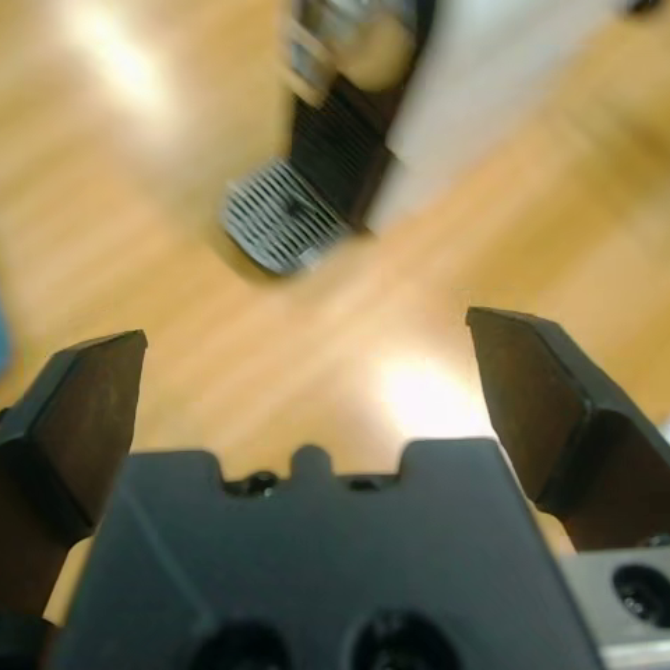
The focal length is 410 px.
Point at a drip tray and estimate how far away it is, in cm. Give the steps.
Pixel: (278, 219)
Opposite edges: (241, 181), (318, 261)
Span in the image = √((318 − 241)² + (261 − 181)²) = 111 px
Real span ≈ 8.5 cm
Depth = focal length × real span ÷ span in the image = 410 × 8.5 ÷ 111 = 31.4 cm
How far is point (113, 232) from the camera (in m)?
0.323
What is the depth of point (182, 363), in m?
0.306
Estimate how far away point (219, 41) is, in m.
0.371
